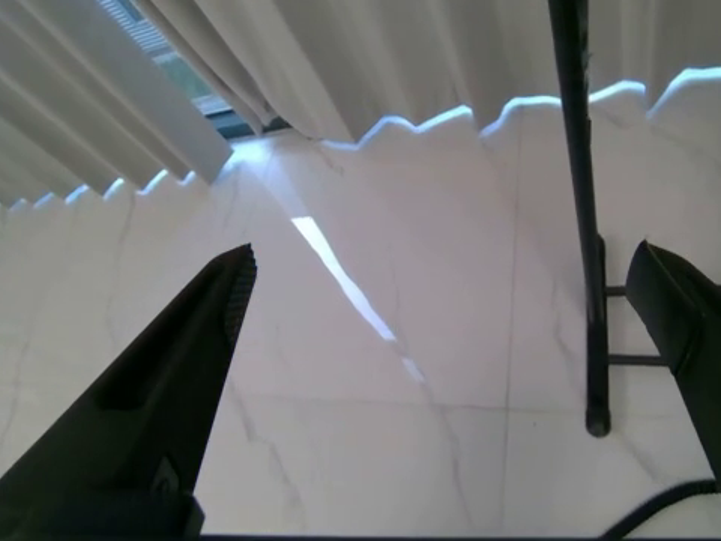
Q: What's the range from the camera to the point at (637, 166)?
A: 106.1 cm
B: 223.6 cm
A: A
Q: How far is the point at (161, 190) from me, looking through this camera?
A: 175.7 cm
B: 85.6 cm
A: A
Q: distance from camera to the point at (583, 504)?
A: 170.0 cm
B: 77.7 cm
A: B
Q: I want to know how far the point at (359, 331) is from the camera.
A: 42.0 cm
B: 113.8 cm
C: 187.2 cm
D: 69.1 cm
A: B
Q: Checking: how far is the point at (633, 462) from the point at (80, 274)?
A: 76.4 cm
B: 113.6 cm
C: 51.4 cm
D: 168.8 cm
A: D
